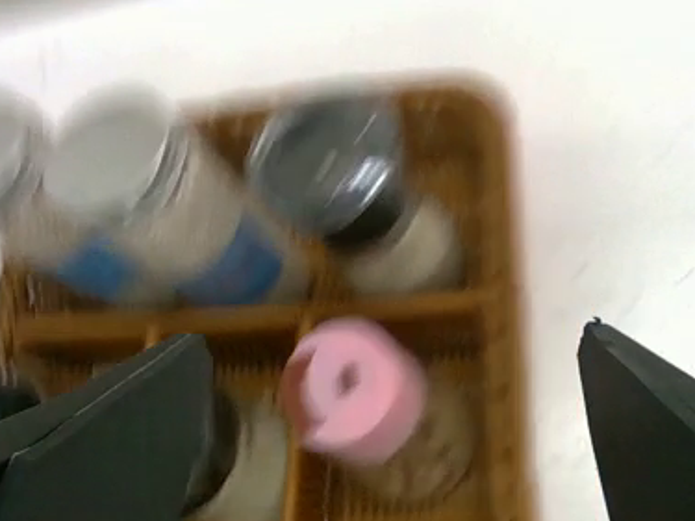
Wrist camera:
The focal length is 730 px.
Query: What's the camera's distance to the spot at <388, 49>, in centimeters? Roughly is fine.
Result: approximately 49cm
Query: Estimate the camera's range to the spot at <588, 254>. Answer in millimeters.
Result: approximately 384mm
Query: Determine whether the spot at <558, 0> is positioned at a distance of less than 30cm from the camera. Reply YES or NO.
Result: NO
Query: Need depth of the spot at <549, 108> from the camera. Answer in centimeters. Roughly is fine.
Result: approximately 43cm
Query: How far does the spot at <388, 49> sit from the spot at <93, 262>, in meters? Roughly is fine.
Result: approximately 0.24m
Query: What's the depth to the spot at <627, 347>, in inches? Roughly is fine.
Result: approximately 5in
